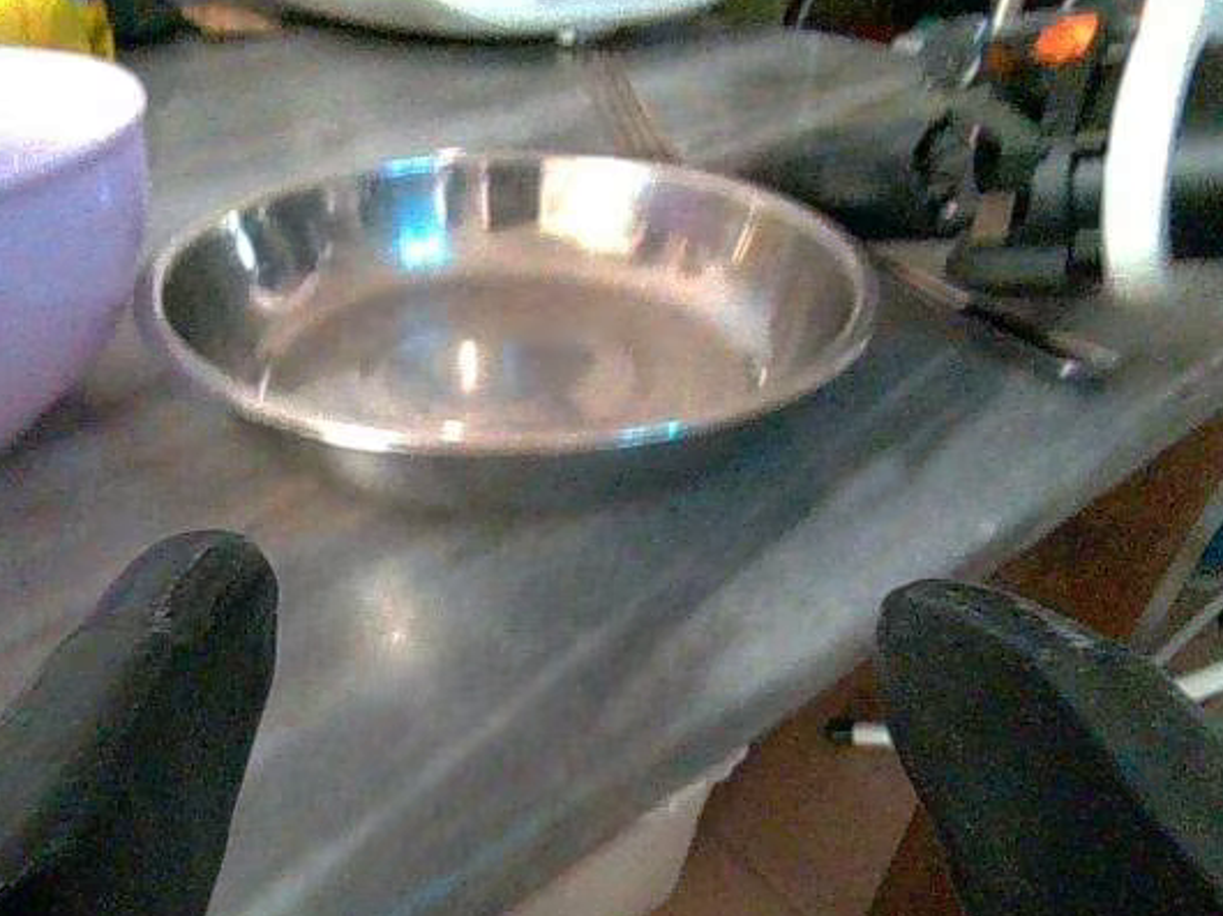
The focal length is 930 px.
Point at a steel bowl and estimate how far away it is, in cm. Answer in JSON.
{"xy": [518, 324], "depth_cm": 23.6}
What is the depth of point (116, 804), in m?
0.063
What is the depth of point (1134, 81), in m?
0.183
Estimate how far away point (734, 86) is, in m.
0.459
